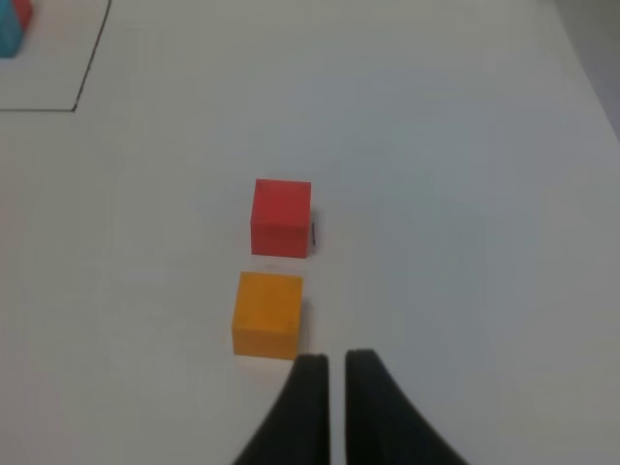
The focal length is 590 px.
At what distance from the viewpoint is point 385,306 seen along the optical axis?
0.415 metres

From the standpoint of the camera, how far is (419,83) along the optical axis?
576mm

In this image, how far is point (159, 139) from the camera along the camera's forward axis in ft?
1.649

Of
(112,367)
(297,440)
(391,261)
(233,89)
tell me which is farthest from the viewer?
(233,89)

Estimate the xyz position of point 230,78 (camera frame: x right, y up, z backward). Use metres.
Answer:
(-0.077, 0.146, -0.559)

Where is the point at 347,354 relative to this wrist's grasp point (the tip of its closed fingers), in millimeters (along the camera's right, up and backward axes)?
(20, -48, -261)

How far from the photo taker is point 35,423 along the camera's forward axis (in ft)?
1.138

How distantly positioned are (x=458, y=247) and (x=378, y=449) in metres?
0.385

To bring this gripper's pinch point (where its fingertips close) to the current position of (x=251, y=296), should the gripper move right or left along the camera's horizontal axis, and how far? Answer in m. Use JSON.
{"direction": "left", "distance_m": 0.040}

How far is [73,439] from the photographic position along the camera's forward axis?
343mm

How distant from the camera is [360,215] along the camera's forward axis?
1.530 ft

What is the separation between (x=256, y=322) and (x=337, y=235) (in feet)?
0.394

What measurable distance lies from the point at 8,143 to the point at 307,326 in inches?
11.48

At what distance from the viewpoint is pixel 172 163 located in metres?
0.486

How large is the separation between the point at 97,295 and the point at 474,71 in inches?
16.39

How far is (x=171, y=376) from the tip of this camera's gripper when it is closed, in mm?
274

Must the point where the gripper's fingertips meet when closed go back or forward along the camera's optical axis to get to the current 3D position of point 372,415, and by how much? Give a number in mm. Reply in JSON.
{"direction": "back", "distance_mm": 30}

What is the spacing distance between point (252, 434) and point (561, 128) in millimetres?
392

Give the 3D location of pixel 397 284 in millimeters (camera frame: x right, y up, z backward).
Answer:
(62, -37, -427)

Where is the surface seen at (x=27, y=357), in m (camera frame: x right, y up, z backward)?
(-0.178, -0.078, -0.372)

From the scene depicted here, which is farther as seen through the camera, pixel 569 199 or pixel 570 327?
pixel 569 199

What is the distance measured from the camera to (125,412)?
355mm

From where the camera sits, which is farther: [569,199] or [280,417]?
[569,199]

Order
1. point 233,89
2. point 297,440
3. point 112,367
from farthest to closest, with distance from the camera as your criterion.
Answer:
point 233,89, point 112,367, point 297,440

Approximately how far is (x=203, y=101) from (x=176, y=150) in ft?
0.221

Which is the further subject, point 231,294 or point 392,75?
point 392,75

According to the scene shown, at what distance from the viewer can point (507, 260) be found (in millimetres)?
447
